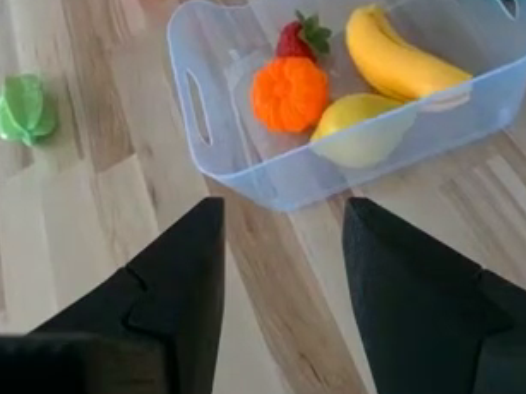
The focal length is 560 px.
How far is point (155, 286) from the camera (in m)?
0.069
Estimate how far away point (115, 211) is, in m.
0.410
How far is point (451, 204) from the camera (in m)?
0.322
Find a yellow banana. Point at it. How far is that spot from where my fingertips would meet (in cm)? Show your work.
Where the fingertips would meet: at (295, 228), depth ≈ 11.0 cm
Yellow banana: at (403, 57), depth ≈ 33.4 cm
Forward = object depth - fingertip depth = 33.4 - 11.0 = 22.4 cm
Right of the fingertips ≈ 8.6 cm
Down from the fingertips ≈ -6.4 cm
Total distance = √(forward² + right² + down²) = √(22.4² + 8.6² + (-6.4)²) = 24.8 cm
